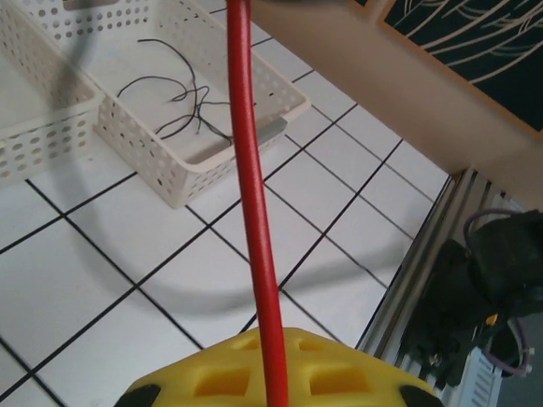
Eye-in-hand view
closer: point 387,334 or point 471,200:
point 387,334
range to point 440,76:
24.5 inches
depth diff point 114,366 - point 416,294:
-5.9 inches
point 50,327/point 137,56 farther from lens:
point 137,56
